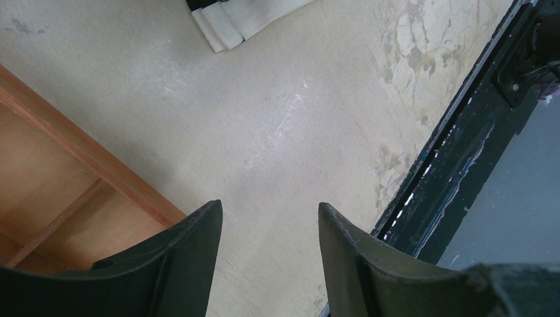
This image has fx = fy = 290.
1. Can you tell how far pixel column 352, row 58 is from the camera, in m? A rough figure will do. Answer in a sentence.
From the lens, pixel column 352, row 58 is about 0.30m away.
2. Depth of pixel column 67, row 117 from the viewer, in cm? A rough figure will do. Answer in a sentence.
From the viewpoint of this photo, pixel column 67, row 117 is 21cm away.
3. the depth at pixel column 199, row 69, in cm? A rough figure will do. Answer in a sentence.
Pixel column 199, row 69 lies at roughly 24cm from the camera.
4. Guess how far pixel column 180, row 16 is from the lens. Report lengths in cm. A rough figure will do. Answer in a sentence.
Pixel column 180, row 16 appears at a camera distance of 23cm.
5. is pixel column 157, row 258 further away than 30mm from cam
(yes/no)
Yes
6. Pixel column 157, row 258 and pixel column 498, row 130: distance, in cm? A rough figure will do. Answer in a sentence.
From pixel column 157, row 258 to pixel column 498, row 130 it is 49cm.
